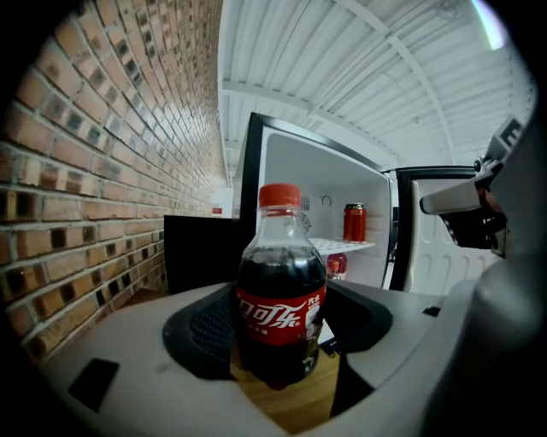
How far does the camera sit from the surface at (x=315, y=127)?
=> 1.941 meters
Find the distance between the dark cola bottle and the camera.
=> 0.075 meters
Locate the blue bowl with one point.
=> There isn't a blue bowl in this view.
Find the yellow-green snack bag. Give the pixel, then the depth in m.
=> I don't see a yellow-green snack bag.
